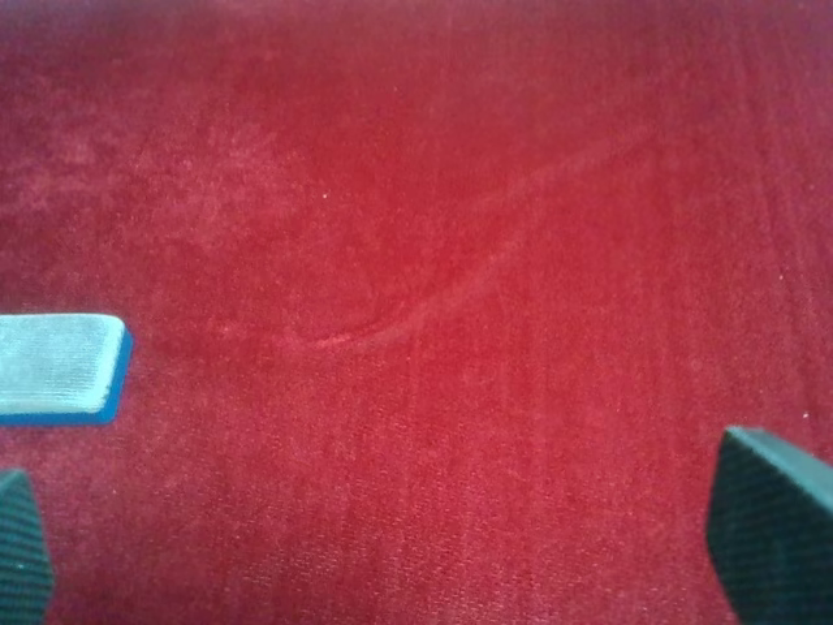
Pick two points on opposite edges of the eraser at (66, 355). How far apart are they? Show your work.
Real size ≈ 5.7 cm
Edges: (66, 314), (66, 425)
Apparent size = 425 - 314 = 111 px
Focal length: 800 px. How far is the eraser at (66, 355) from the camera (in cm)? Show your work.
Distance = focal length × real size / apparent size = 800 × 5.7 / 111 = 41.1 cm
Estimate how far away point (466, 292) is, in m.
0.437
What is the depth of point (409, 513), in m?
0.370
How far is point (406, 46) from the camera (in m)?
0.552
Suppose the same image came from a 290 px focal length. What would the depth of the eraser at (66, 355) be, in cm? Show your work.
Distance = focal length × real size / apparent size = 290 × 5.7 / 111 = 14.9 cm
